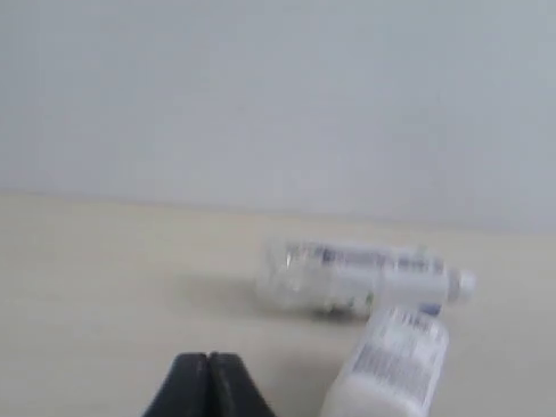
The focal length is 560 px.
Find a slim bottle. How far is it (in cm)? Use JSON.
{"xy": [358, 275], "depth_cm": 50.4}
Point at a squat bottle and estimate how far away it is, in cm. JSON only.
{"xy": [392, 378], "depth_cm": 36.3}
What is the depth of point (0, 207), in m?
0.643
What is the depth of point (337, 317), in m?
0.539
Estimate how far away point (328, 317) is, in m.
0.536
